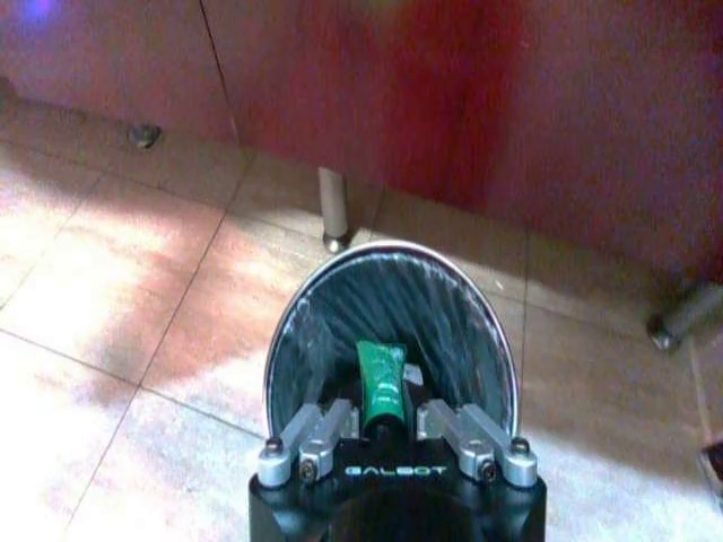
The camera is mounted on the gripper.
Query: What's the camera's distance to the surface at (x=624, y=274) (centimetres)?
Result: 69.5
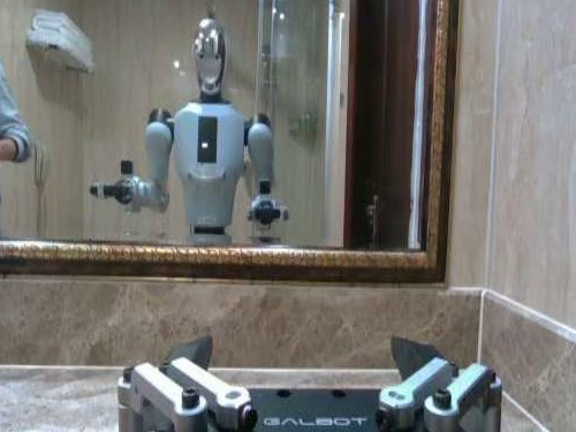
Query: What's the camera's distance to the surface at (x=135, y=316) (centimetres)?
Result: 69.4
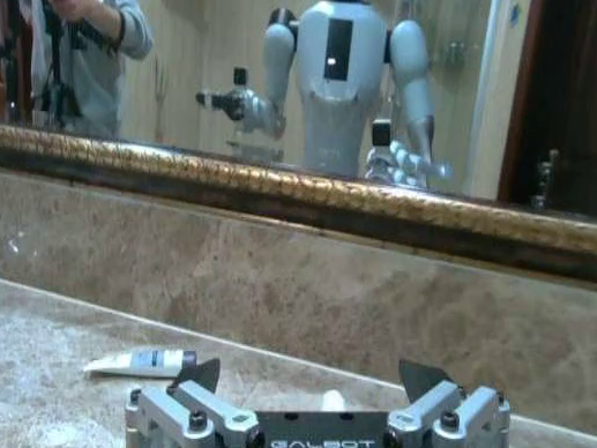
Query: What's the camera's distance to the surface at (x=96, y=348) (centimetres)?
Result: 43.7
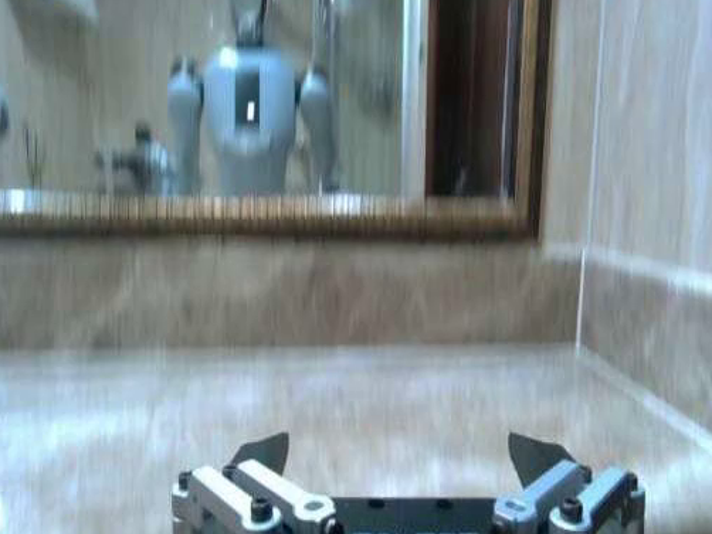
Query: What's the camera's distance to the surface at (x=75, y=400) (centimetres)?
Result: 55.3
